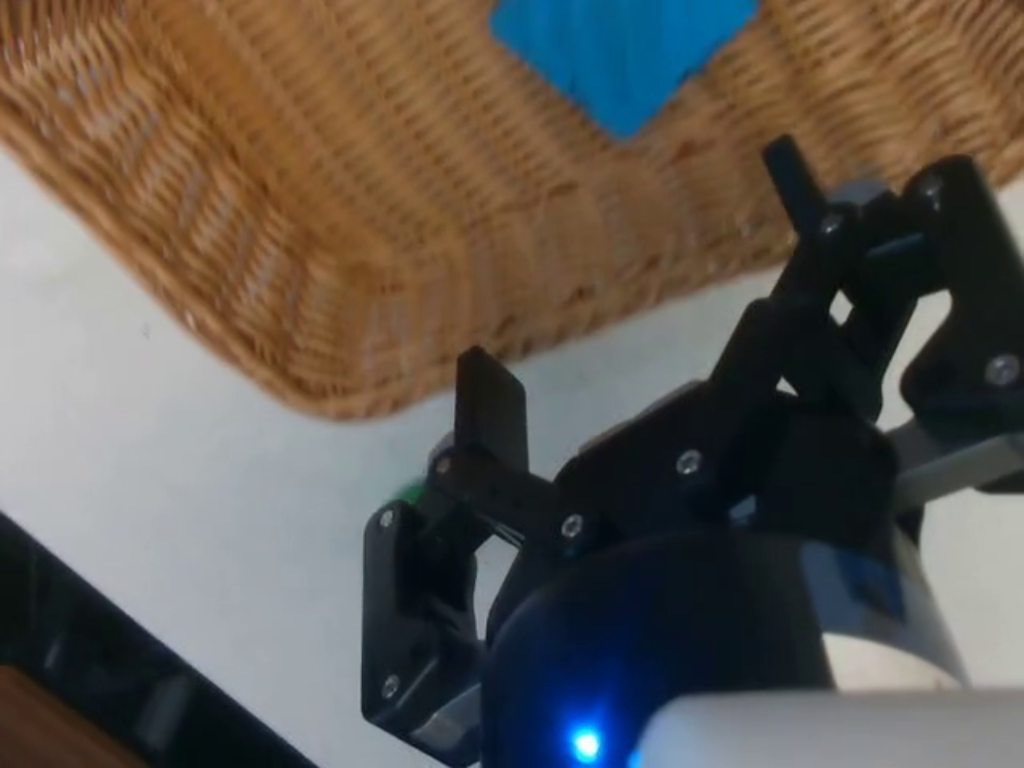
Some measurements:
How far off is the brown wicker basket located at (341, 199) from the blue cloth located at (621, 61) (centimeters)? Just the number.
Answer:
13.5
